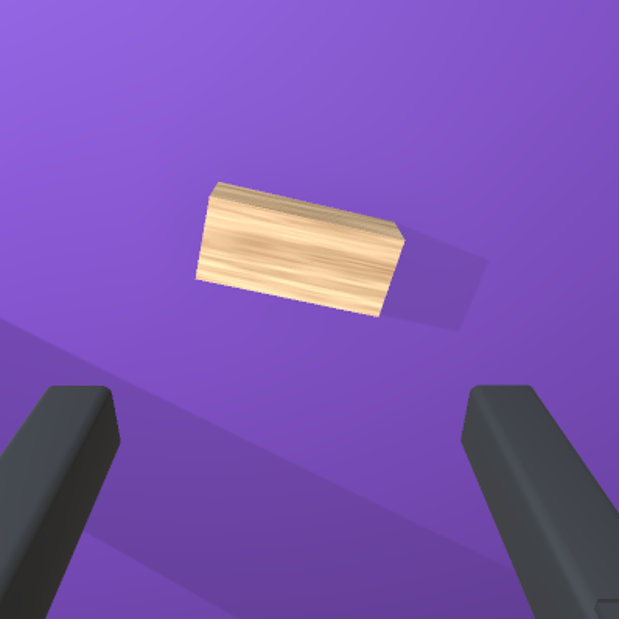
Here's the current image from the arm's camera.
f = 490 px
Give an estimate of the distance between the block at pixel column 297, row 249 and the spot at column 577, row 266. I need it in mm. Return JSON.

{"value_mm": 138}

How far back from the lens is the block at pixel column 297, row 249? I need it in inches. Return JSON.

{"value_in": 8.0}

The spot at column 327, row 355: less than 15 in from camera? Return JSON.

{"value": true}

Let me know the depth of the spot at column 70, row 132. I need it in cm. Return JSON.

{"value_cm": 20.1}

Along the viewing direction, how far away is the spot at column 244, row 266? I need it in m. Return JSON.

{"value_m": 0.207}

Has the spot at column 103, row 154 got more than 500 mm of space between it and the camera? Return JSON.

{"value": false}

